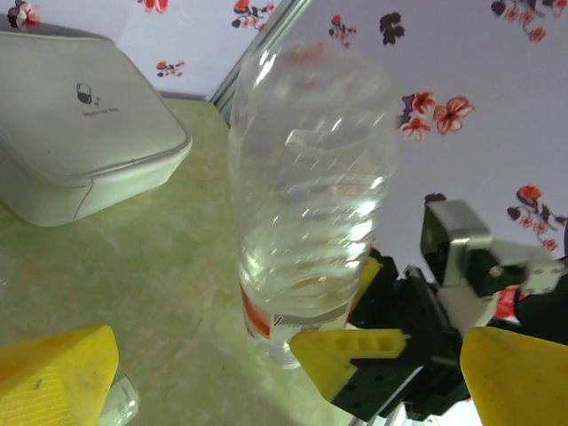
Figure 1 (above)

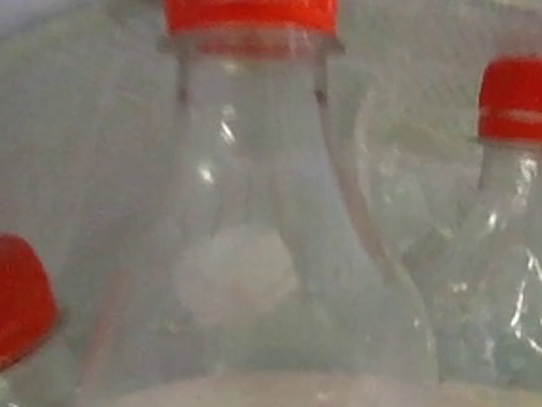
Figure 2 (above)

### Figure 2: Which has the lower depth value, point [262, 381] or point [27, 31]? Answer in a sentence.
Comparing point [262, 381] with point [27, 31], the nearer to the camera is point [262, 381].

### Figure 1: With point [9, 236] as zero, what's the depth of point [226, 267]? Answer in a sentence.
The difference in camera distance, point [226, 267] minus point [9, 236], is 19.1 centimetres.

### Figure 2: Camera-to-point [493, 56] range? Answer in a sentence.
The distance between the lens and point [493, 56] is 15.5 centimetres.

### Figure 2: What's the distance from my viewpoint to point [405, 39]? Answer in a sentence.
The distance between the lens and point [405, 39] is 15.3 centimetres.

